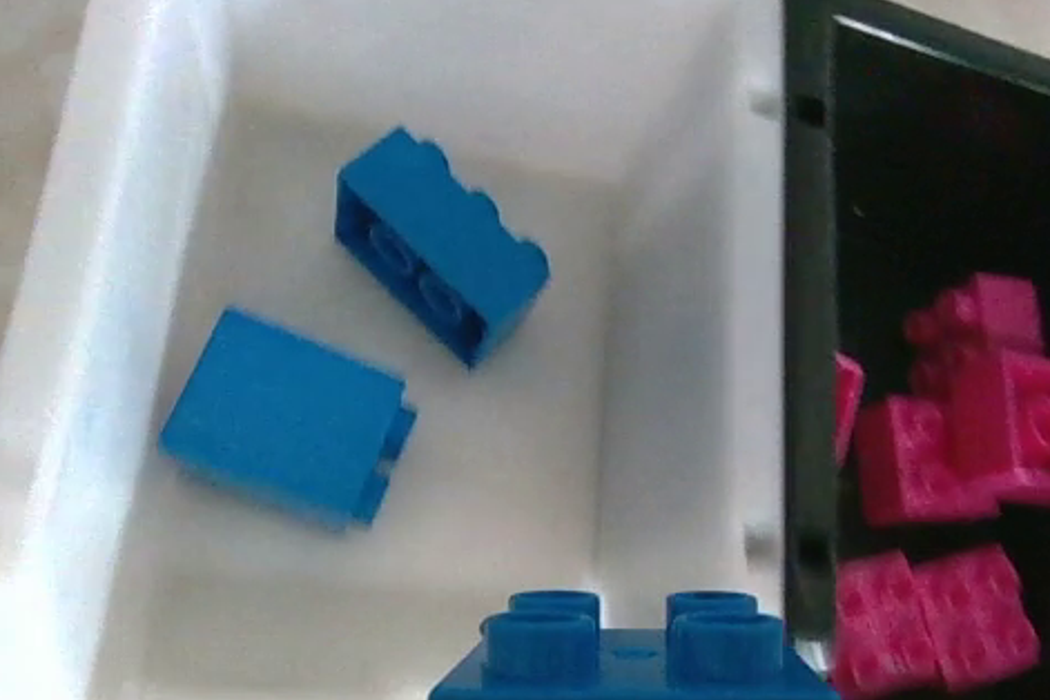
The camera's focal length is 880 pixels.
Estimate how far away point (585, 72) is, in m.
0.20
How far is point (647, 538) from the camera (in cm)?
18.9
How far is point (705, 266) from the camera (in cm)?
17.7
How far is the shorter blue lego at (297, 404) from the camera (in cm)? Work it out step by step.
Physical span ≈ 3.3 cm
Edge pixels: (258, 498), (322, 346)
Span in pixels = √((322 - 258)² + (498 - 346)²) = 165 px
Distance = focal length · physical span / span in pixels = 880 · 3.3 / 165 = 17.6 cm
